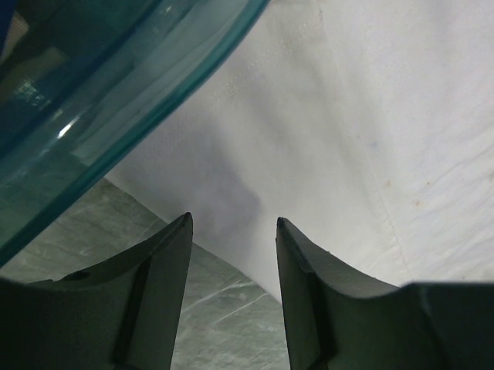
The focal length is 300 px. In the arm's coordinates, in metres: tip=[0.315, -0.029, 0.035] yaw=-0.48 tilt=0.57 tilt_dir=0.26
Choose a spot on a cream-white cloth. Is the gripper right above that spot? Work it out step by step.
Cream-white cloth: at (343, 123)
Going straight down, the gripper lands at: (216, 198)
Offset right in the picture: about 0.079 m
Offset up in the picture: about 0.034 m
Picture right, in the arm's axes = (cos(yaw), sin(yaw)) = (cos(-0.48), sin(-0.48)) = (0.887, -0.462)
Picture up, in the arm's axes = (-sin(yaw), cos(yaw)) = (0.462, 0.887)
Move = offset right * picture right + offset up * picture up = 0.079 * (0.887, -0.462) + 0.034 * (0.462, 0.887) = (0.086, -0.006) m
New position = tip + move = (0.315, -0.029) + (0.086, -0.006) = (0.401, -0.035) m
Distance to move = sqrt(0.086^2 + (-0.006)^2) = 0.086 m
Lined up (within 0.02 m)? 0.086 >= 0.02, so no
